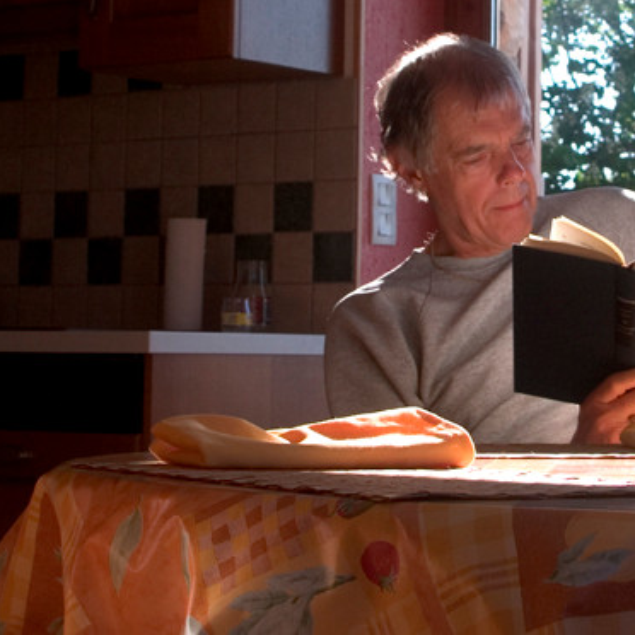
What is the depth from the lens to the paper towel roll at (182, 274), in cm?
365.2
